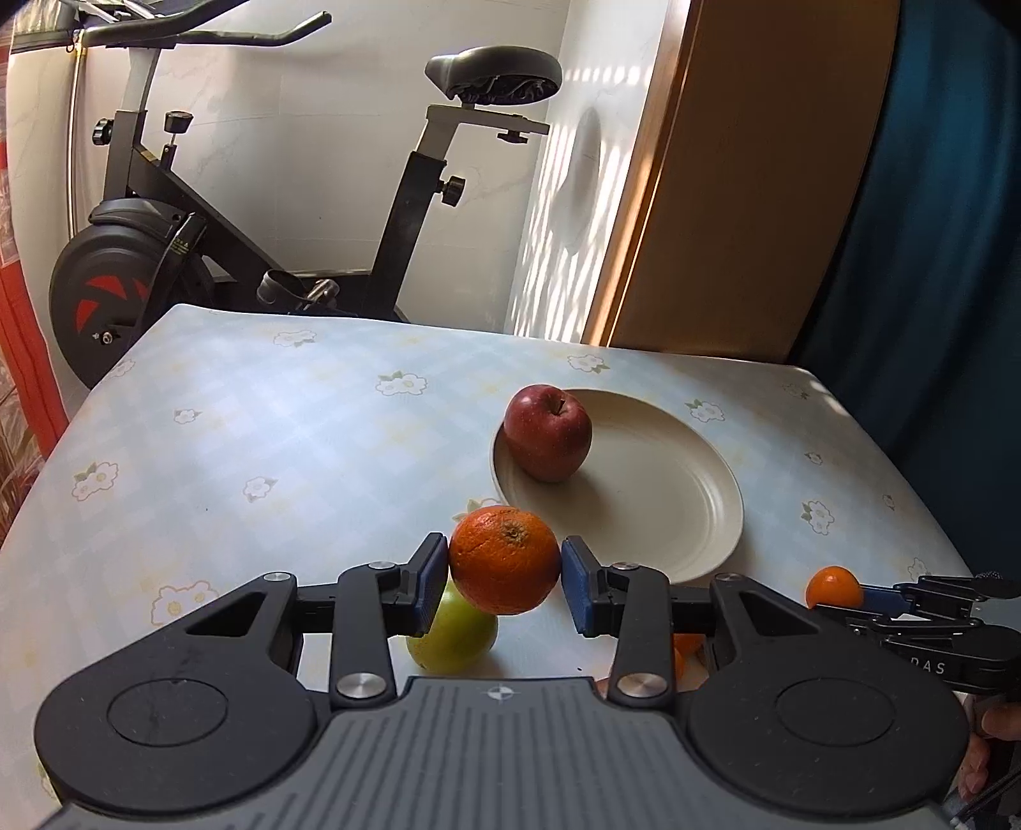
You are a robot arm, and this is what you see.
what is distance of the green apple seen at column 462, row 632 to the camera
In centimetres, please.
The depth is 21.1 centimetres.
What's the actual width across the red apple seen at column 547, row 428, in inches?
I'd estimate 2.5 inches.
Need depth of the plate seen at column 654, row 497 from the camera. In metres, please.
About 0.350 metres from the camera.
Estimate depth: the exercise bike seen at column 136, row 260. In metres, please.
Roughly 0.655 metres.
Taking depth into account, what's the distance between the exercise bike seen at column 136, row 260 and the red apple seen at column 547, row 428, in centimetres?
Around 85.6 centimetres.
